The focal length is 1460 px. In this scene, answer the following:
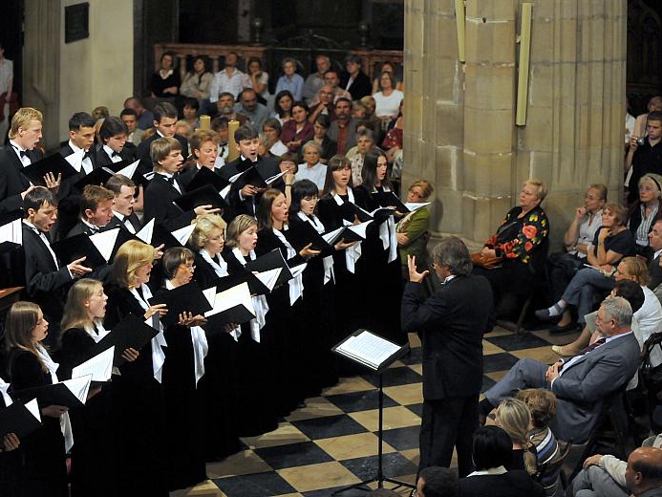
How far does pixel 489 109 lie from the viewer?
11.5 metres

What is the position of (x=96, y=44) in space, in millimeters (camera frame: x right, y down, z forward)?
(-2797, -2427, 17349)

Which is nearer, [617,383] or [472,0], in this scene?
[617,383]

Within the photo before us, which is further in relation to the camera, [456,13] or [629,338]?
[456,13]

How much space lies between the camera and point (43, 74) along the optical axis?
57.0 feet

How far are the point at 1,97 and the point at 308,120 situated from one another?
495 centimetres

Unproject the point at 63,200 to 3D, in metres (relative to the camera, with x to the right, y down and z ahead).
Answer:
(-1.80, -0.32, 9.81)

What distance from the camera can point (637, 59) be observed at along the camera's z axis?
15739mm

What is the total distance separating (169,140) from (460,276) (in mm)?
3140

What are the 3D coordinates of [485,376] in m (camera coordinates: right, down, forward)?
(1.10, 0.91, 10.36)

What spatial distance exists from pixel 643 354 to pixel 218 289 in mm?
2723

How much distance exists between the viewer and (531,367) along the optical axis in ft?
29.1

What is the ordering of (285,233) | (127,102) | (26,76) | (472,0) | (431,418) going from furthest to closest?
1. (26,76)
2. (127,102)
3. (472,0)
4. (285,233)
5. (431,418)

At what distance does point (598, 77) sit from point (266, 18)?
800 centimetres

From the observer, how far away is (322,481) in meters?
8.52

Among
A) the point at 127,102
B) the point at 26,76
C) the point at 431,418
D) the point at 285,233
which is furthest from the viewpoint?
the point at 26,76

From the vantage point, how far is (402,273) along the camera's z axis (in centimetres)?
1224

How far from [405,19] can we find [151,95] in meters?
5.77

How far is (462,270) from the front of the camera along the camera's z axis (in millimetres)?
7866

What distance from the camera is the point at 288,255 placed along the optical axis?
9554 mm

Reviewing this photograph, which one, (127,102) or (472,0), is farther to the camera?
(127,102)

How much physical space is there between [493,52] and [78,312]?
503 cm

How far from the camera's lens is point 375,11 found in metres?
18.5
